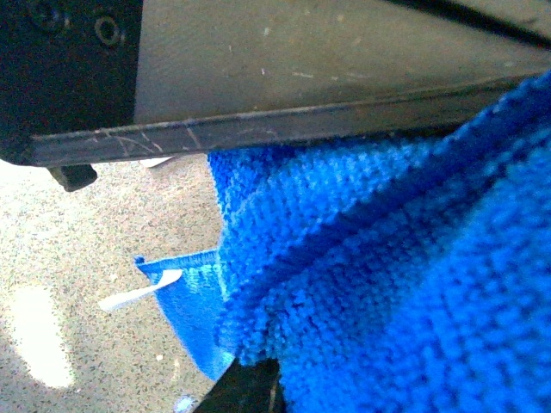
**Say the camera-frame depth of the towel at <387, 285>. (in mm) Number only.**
59

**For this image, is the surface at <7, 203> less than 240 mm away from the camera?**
no

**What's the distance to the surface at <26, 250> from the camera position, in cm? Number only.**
40.5

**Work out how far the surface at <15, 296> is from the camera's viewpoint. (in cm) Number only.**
36.7

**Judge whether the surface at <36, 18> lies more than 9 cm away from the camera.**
no

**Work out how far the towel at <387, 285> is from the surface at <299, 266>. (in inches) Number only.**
0.6

